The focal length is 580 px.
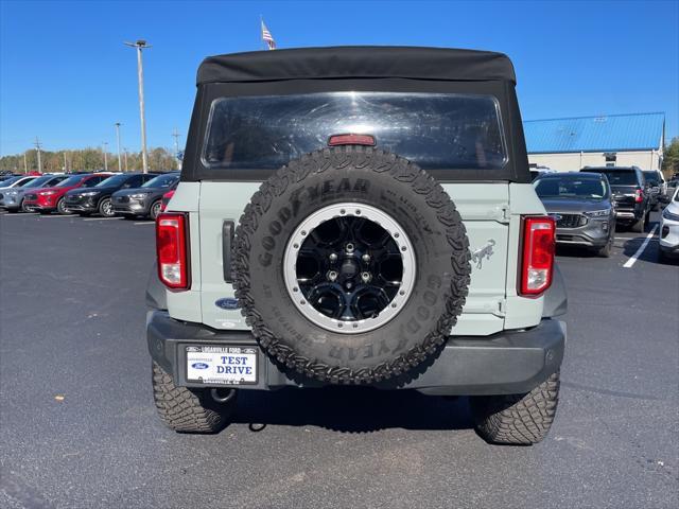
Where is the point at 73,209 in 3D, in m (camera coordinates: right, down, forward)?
(-9.46, -1.61, 20.61)

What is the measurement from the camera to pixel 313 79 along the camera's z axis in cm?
296

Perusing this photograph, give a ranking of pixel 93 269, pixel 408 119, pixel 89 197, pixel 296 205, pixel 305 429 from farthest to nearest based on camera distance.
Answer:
pixel 89 197
pixel 93 269
pixel 305 429
pixel 408 119
pixel 296 205

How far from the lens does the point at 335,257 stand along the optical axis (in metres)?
2.56

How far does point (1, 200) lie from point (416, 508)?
25.9m

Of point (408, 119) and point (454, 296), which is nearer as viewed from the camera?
point (454, 296)

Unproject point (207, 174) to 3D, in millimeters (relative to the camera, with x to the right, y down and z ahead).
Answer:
(-661, -401, 2898)

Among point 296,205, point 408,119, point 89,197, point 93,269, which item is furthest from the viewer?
point 89,197

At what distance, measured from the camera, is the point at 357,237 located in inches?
100

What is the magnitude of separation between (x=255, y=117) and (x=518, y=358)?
5.78 feet

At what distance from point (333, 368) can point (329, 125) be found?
4.08 ft

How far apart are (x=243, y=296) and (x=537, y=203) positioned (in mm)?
1456

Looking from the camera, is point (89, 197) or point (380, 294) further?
point (89, 197)

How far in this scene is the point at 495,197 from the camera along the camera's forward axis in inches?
107

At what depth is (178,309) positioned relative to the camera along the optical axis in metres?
2.89

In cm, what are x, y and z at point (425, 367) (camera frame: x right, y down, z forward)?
(39, 52, 264)

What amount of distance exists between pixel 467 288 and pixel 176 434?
2.03 m

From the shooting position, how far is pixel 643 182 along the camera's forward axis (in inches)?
585

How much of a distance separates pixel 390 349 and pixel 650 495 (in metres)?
1.53

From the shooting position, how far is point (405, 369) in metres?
2.48

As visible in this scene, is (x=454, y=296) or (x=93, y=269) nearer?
(x=454, y=296)

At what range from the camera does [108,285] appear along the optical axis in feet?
25.9

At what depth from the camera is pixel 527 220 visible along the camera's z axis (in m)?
2.71
